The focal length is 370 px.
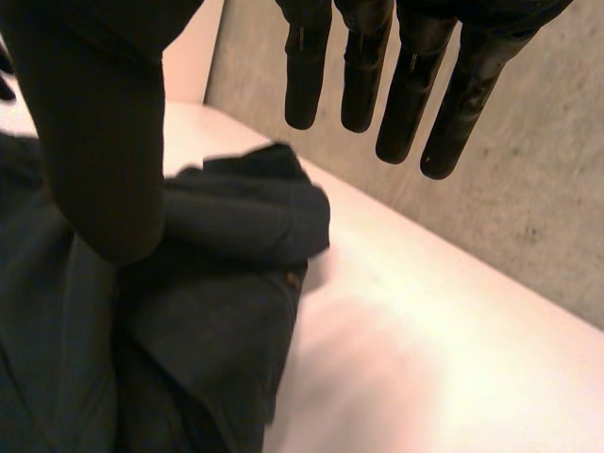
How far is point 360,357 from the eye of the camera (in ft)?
0.961

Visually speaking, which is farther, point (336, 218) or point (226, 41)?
point (226, 41)

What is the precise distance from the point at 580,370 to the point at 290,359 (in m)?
0.331

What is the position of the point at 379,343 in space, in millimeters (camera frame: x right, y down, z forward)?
(69, 101, 314)

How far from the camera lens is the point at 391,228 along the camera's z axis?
581 mm

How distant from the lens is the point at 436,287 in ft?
1.460

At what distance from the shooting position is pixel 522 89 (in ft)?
1.701

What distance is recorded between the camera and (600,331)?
49.5 centimetres

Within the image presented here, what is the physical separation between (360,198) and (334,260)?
10.63 inches

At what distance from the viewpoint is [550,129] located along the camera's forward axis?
50.4 centimetres

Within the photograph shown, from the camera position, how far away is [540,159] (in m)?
0.517

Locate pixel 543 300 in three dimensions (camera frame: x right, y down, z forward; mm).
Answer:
(349, 110, 526)

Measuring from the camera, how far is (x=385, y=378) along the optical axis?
0.278 meters

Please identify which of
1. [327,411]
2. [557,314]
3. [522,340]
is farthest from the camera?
[557,314]

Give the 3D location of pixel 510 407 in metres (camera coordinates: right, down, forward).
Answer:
(0.171, 0.149, 0.297)

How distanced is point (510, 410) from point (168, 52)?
0.867 m

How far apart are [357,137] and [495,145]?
0.240 m

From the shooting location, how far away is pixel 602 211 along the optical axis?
481 mm

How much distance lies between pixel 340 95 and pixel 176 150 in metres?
0.326

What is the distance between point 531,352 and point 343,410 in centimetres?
25.8

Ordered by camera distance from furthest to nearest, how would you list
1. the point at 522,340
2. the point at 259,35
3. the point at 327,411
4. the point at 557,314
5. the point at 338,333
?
the point at 259,35 → the point at 557,314 → the point at 522,340 → the point at 338,333 → the point at 327,411

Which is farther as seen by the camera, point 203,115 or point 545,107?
point 203,115
